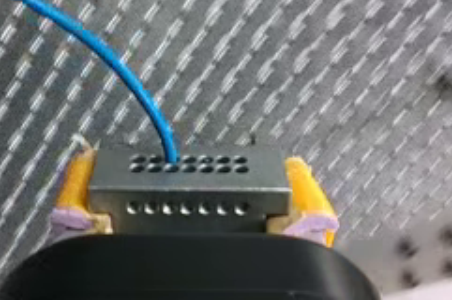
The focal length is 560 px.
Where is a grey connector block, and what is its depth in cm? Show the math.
Position in the image: (186, 195)
Endpoints: (83, 189), (289, 189)
Span in the image = 289 - 83 = 206 px
Physical span ~ 4.2 cm
Depth = focal length * physical span / span in the image = 560 * 4.2 / 206 = 11.4 cm
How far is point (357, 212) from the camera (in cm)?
36.0
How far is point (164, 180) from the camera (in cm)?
11.6
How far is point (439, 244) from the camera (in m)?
0.380
